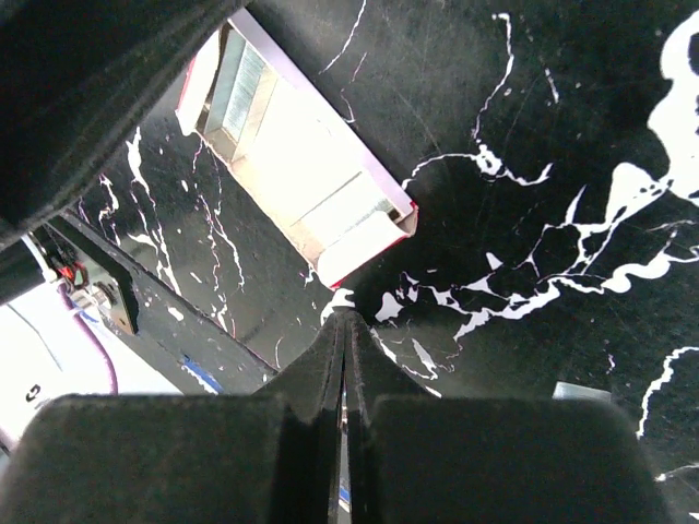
Q1. Find the depth of pixel (514, 175).
[1] 46 millimetres
[2] 90 millimetres
[3] 179 millimetres
A1. 2

Q2. When you look at this picture and think about how far things are from the camera, which would you say is nearer, pixel (423, 96) or pixel (75, 86)?
[1] pixel (423, 96)
[2] pixel (75, 86)
A2. 2

Q3. Say the depth of pixel (535, 78).
[1] 163 millimetres
[2] 38 millimetres
[3] 78 millimetres
A3. 3

Q4. What's the depth of pixel (561, 91) in this frame?
[1] 45 millimetres
[2] 77 millimetres
A4. 2

Q5. Quick one: depth of pixel (673, 115)?
[1] 44 millimetres
[2] 28 millimetres
[3] 70 millimetres
[4] 18 millimetres
A5. 3

Q6. How far away does pixel (558, 70) sit from the point where this was shot?
[1] 135 millimetres
[2] 42 millimetres
[3] 75 millimetres
[4] 24 millimetres
A6. 3

